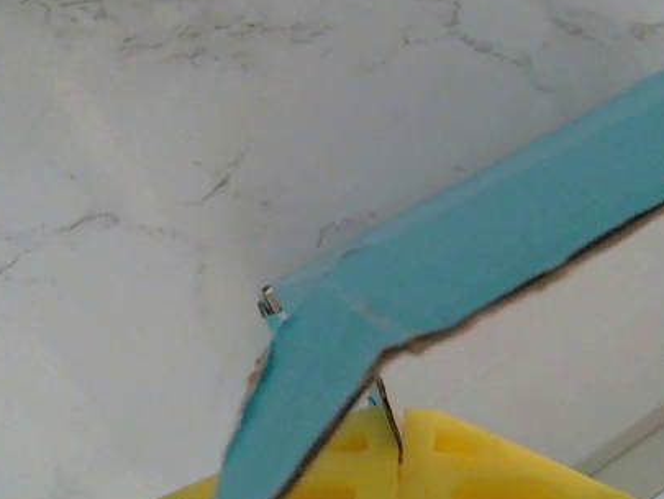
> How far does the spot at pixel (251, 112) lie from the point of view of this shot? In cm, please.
Approx. 22.7 centimeters.
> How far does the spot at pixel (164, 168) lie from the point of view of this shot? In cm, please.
Approx. 22.2 centimeters.
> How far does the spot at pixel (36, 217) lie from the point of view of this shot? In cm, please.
Approx. 21.6 centimeters.
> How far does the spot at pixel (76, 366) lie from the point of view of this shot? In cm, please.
Approx. 21.9 centimeters.
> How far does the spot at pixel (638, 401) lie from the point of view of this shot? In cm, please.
Approx. 25.5 centimeters.
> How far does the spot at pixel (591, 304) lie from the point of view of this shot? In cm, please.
Approx. 25.1 centimeters.
